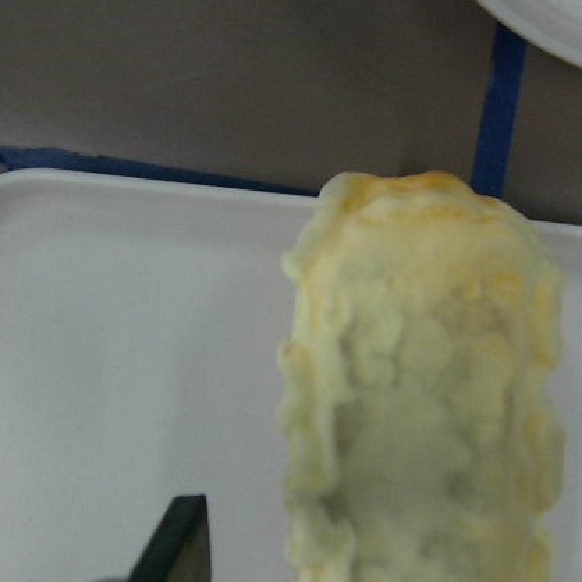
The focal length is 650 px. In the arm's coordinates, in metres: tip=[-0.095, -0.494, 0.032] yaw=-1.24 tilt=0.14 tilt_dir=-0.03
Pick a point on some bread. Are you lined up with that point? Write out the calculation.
Bread: at (415, 397)
Spot straight below the gripper: (401, 504)
Error right in the image ≈ 0.002 m
Error up in the image ≈ 0.029 m
Image right, in the arm's axes = (cos(yaw), sin(yaw)) = (cos(-1.24), sin(-1.24)) = (0.325, -0.946)
Image up, in the arm's axes = (-sin(yaw), cos(yaw)) = (0.946, 0.325)
Move = error right × image right + error up × image up = 0.002 × (0.325, -0.946) + 0.029 × (0.946, 0.325) = (0.028, 0.008) m
New position = tip + move = (-0.095, -0.494) + (0.028, 0.008) = (-0.067, -0.486) m
Length of the move = √(0.028² + 0.008²) = 0.029 m
Lined up (within 0.02 m)? 0.029 ≥ 0.02, so no
